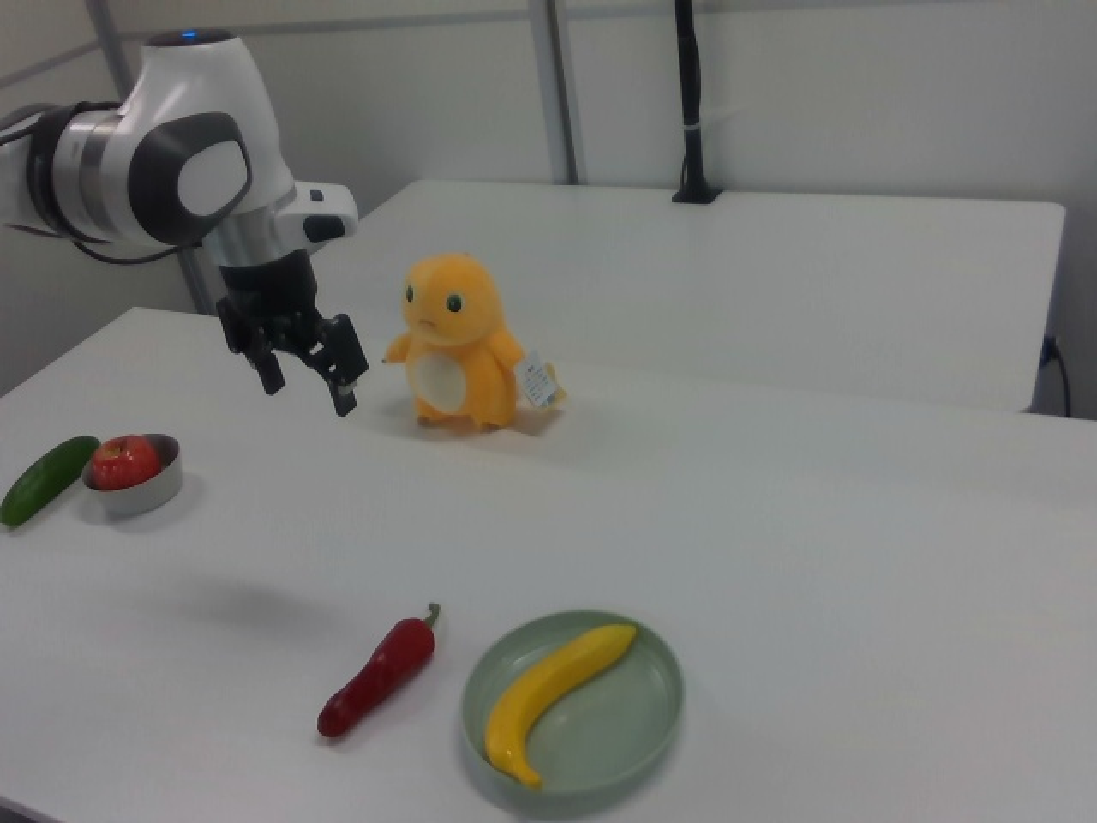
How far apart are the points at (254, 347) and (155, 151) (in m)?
0.268
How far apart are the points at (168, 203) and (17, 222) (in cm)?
13.0
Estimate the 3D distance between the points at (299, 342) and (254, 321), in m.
0.054
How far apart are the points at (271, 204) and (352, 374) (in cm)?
16.7
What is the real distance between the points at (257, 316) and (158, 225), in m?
0.166
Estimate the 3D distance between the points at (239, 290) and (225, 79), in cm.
18.3
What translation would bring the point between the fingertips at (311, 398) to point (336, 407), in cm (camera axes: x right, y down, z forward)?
3.2, 0.8, -3.6
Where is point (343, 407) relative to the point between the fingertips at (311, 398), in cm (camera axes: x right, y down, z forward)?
3.8, 0.8, -3.5
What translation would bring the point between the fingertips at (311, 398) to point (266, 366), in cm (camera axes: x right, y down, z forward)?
-4.3, -3.1, 0.1
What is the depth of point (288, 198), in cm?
86.0
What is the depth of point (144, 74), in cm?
76.4
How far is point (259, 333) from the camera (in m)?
0.943
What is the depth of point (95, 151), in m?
0.734
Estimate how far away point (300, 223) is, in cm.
86.1
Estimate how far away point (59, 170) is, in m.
0.747
